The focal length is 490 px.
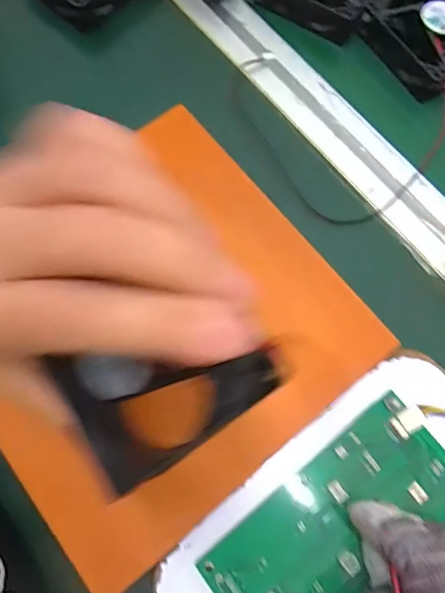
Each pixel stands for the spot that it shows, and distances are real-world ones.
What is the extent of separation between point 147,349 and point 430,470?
199mm

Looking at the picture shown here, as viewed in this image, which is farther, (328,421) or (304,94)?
(304,94)

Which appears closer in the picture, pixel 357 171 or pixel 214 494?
pixel 214 494

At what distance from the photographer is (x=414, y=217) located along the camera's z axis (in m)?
0.319

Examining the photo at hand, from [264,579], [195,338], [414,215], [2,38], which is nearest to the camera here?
[195,338]

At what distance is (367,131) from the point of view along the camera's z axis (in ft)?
1.095

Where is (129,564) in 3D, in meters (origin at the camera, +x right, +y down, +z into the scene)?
(-0.045, 0.130, 0.246)

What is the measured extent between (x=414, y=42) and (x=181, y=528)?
34.6cm

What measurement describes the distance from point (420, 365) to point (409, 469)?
0.185 ft

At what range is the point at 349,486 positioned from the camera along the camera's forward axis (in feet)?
0.854

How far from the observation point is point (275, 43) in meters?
0.344

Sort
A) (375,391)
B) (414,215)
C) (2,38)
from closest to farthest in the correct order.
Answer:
(375,391) < (414,215) < (2,38)

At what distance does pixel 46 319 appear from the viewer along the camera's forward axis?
0.135 metres

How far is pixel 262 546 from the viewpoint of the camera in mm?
252

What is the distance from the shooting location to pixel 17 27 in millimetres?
387

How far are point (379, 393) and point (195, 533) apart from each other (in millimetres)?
121

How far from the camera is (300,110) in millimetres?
340

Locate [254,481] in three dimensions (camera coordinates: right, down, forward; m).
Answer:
(0.016, 0.096, 0.261)

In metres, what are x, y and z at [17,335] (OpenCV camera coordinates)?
(-0.058, 0.011, 0.140)

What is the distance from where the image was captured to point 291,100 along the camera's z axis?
34.0cm

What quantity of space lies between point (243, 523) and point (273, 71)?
294 mm

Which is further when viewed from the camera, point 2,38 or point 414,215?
point 2,38

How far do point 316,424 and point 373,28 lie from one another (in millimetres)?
295
